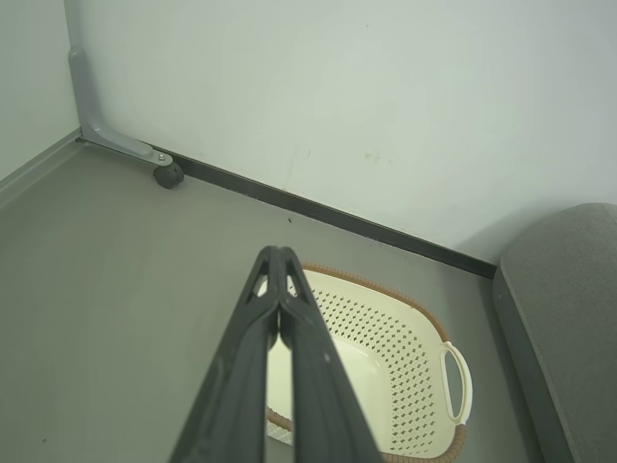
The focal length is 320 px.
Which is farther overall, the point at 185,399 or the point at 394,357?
the point at 394,357

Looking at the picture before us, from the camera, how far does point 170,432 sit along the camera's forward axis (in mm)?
398

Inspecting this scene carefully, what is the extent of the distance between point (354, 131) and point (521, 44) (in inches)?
11.67

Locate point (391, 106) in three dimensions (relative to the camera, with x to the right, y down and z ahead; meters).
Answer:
(0.158, -0.238, 0.621)

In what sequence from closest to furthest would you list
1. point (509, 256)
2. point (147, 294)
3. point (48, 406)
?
1. point (48, 406)
2. point (147, 294)
3. point (509, 256)

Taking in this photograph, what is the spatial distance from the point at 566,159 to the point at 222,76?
69.1cm

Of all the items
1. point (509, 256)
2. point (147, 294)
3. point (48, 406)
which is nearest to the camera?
point (48, 406)

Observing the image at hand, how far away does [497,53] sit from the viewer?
54.7cm

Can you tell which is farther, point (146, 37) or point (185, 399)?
point (146, 37)

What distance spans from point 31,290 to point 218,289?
31.1 centimetres

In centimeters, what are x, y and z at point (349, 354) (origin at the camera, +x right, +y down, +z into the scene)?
(7.7, 22.8, 57.8)

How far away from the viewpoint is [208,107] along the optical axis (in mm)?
655

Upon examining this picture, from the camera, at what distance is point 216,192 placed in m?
0.76

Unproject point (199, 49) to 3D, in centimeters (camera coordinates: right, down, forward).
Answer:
(-20.5, -34.6, 58.0)

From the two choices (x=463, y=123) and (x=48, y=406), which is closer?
(x=48, y=406)

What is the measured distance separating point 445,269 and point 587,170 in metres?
0.35

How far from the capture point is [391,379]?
1.818 feet

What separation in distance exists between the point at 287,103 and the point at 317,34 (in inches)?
5.21

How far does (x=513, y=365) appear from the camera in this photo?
667mm

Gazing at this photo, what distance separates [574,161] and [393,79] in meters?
0.40

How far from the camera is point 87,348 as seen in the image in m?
0.43

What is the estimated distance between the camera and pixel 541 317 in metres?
0.61

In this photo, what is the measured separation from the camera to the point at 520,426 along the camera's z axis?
0.60 metres
